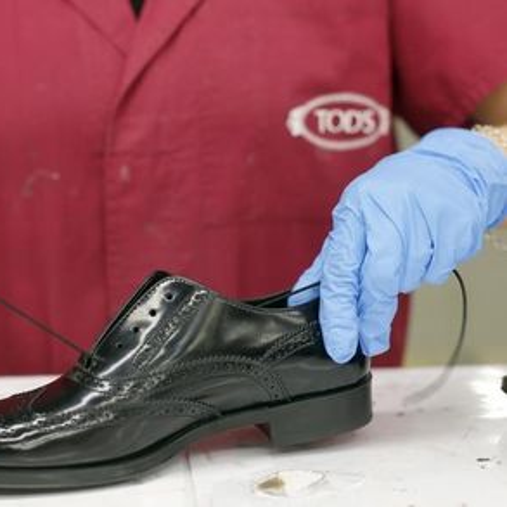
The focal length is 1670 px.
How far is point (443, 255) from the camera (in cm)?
104.7
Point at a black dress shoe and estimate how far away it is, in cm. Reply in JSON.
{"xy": [160, 395], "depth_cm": 100.7}
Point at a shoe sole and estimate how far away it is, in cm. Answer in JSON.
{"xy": [135, 466], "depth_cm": 99.1}
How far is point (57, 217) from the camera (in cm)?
125.2
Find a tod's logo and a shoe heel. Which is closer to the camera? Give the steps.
Tod's logo: at (340, 121), depth ≈ 124.8 cm
Shoe heel: at (320, 416), depth ≈ 103.5 cm
Compare the depths: 103.5 < 124.8
Answer: shoe heel
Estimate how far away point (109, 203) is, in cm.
123.7
